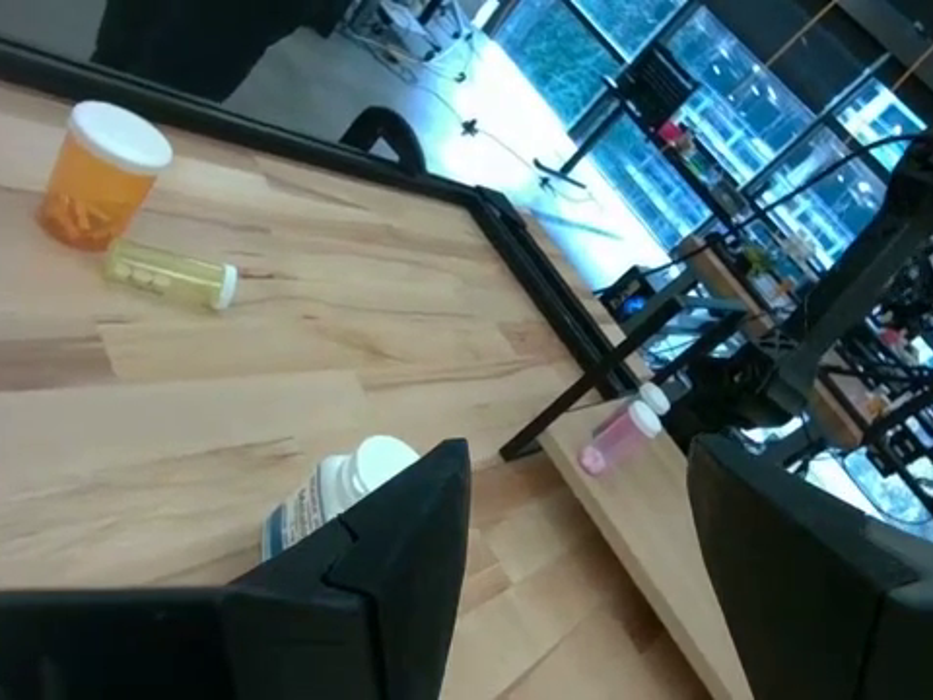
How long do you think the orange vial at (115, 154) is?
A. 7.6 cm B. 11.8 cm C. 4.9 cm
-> A.
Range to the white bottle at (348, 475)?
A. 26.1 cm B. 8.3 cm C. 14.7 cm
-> A.
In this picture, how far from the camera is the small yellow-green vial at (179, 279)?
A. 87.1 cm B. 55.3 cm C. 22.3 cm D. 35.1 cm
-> D.
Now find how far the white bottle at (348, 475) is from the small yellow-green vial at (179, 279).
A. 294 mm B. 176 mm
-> B.
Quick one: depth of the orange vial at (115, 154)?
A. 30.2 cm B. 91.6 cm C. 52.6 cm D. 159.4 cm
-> A.
